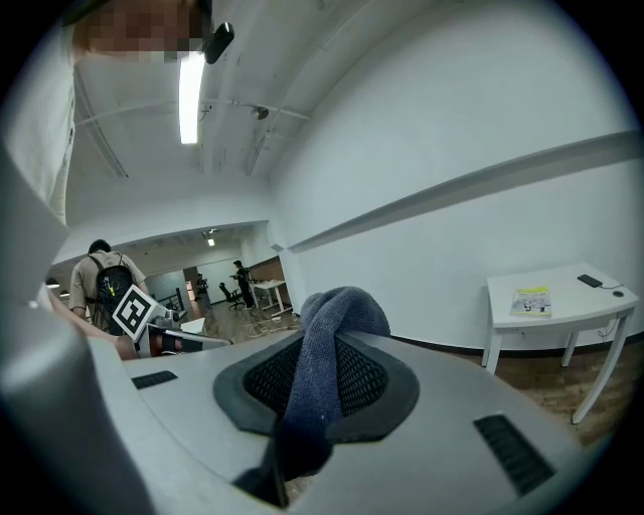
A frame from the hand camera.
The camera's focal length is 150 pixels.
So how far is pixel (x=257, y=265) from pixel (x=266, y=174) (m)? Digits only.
3.21
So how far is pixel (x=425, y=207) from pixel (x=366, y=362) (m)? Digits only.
1.39
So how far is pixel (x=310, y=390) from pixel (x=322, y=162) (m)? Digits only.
2.02
